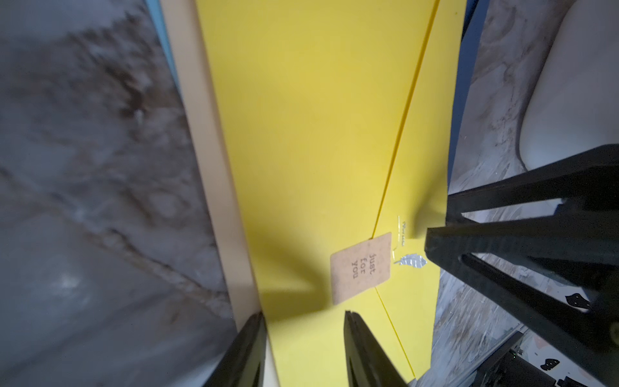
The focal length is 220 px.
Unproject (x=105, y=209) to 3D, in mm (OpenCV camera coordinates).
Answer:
(-57, 2, 61)

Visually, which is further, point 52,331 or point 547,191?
point 547,191

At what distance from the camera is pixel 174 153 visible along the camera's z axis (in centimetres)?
6.7

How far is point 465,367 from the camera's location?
298mm

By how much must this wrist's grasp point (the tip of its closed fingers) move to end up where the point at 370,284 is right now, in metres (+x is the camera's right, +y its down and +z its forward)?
(0.031, -0.012, 0.010)

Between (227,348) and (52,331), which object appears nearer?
(52,331)

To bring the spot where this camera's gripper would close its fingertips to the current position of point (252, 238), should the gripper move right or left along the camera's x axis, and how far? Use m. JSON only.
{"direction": "left", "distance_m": 0.019}

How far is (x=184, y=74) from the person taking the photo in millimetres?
62

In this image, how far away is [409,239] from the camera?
0.366ft

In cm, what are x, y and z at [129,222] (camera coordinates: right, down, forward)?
(-5.3, 0.6, 6.5)

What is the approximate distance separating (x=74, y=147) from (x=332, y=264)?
89mm

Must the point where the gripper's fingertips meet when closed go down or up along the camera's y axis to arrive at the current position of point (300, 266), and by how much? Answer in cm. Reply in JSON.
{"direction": "up", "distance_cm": 2.5}

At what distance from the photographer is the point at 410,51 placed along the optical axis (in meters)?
0.087

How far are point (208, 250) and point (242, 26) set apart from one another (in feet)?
0.221

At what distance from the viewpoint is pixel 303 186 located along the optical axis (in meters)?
0.080

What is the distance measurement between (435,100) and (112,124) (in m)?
0.120

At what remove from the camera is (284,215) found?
79 mm

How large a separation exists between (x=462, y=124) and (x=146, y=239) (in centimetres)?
18.6

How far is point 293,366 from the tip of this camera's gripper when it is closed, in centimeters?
2.0

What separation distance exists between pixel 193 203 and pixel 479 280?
11.8 cm

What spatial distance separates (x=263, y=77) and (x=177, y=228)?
5.3cm

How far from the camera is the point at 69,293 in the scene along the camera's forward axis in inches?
2.41

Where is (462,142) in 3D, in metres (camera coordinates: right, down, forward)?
(0.111, -0.038, 0.153)

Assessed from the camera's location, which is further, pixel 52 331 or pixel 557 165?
pixel 557 165

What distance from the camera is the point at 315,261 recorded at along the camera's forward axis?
89 mm
